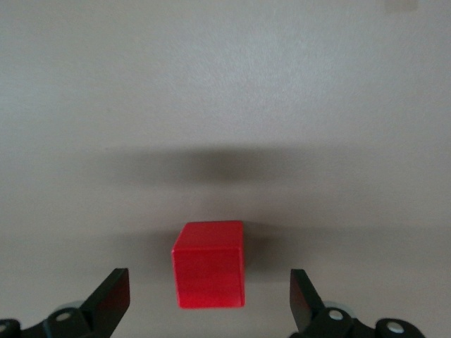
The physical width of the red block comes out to 46 mm.
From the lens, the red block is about 178 mm away.
